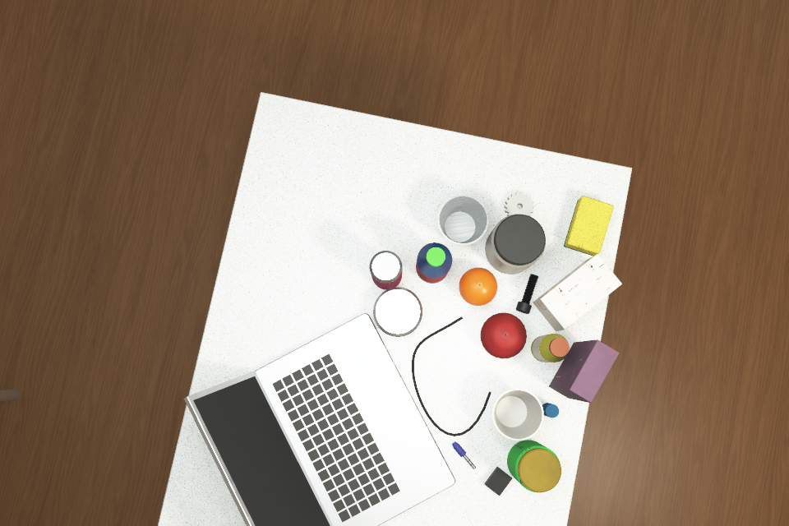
Q1. What's the camera's distance to the box at pixel (584, 370)? Roughly is fine.
A1. ~1.3 meters

Q2. how far is it the plug at pixel (463, 454) to the can at pixel (385, 269)
Roughly is fine.
A2. ~0.4 meters

Q3. how far away is the plug at pixel (463, 454) from the camera in this shot
Roughly is fine.
A3. ~1.4 meters

